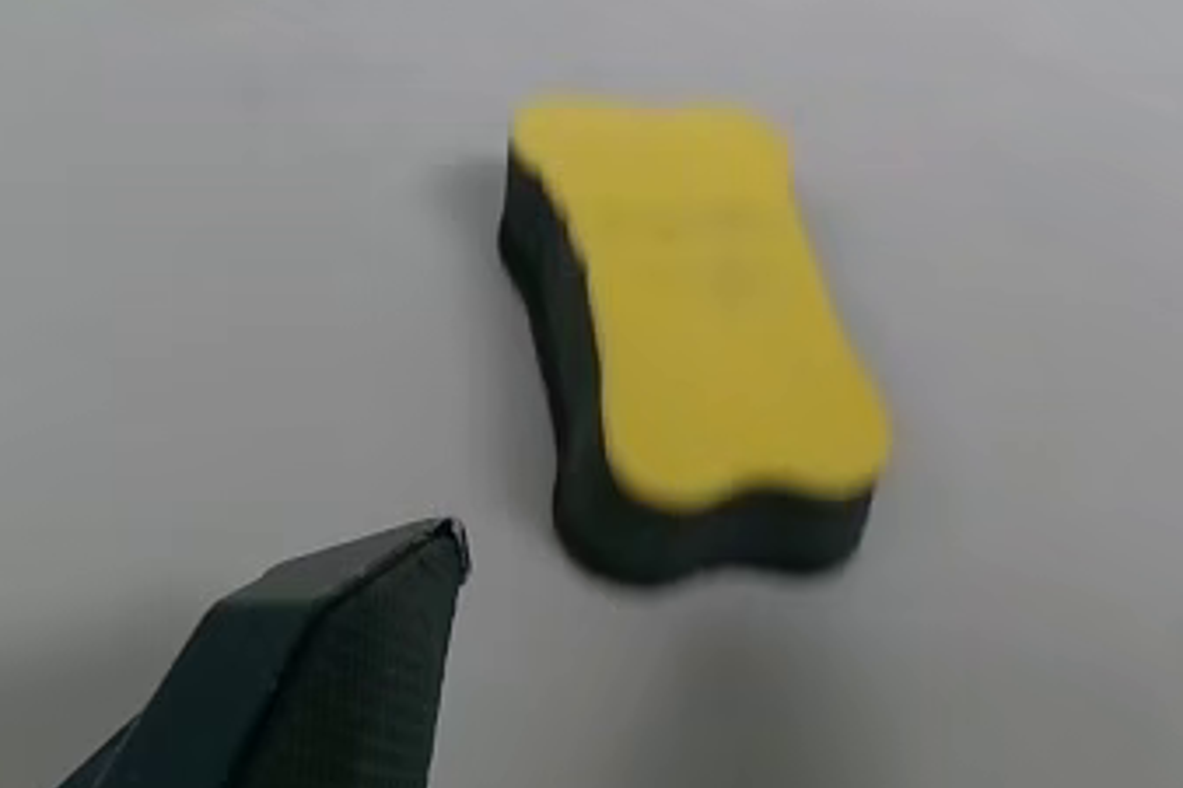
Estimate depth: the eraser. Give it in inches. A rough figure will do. 6
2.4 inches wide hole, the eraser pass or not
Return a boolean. True
